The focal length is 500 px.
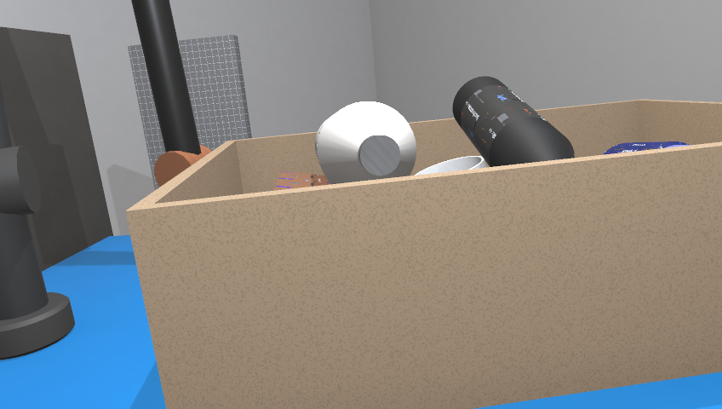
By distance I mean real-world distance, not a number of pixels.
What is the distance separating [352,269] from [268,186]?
15.59 inches

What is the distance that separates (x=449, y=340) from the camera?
34.4 centimetres

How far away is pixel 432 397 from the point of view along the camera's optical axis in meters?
0.353

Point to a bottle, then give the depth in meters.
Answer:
(358, 148), 0.387 meters

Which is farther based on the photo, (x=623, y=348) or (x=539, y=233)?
(x=623, y=348)

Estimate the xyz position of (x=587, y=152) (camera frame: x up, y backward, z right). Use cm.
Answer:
(7.6, -73.3, 32.9)

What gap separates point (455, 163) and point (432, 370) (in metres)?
0.340

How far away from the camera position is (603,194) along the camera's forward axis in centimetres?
33.1

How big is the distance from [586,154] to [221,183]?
51.7cm

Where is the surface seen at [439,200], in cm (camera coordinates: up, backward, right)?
(0.2, -32.0, 5.0)

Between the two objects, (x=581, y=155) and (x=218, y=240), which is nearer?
(x=218, y=240)

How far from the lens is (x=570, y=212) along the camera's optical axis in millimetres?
332

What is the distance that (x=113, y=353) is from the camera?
48.6 cm

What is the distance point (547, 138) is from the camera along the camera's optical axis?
480mm

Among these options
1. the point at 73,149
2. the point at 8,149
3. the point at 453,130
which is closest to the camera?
the point at 8,149

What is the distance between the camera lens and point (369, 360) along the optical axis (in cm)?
34.1

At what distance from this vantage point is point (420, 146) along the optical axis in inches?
27.76

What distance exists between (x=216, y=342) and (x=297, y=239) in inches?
3.42
